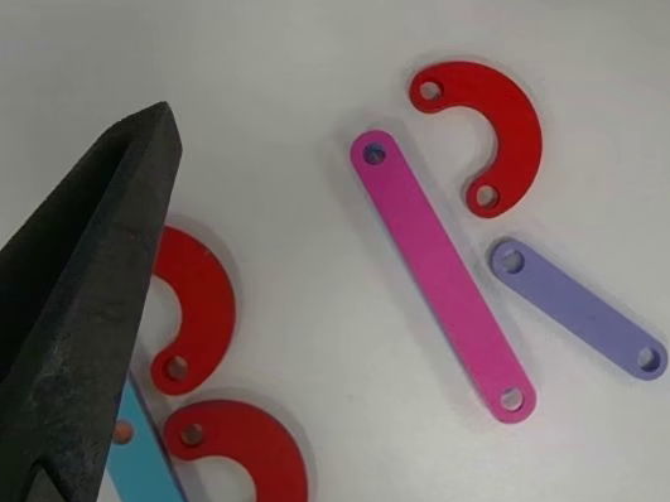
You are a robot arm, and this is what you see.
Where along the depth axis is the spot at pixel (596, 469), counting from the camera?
339 mm
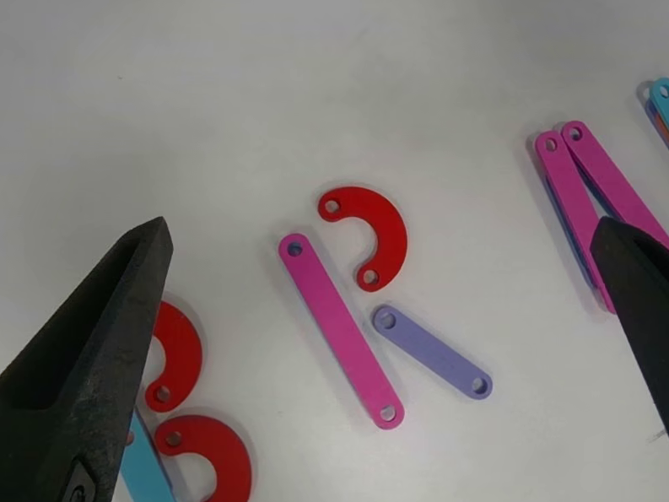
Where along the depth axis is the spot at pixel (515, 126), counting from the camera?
371 mm
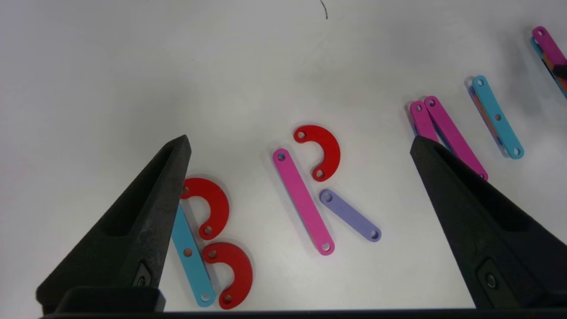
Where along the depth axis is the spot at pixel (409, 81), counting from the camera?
369 mm
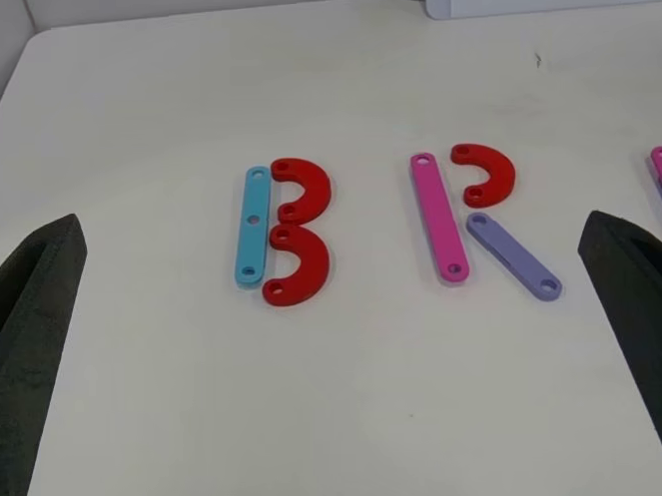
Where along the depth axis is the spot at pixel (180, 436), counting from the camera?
376 mm
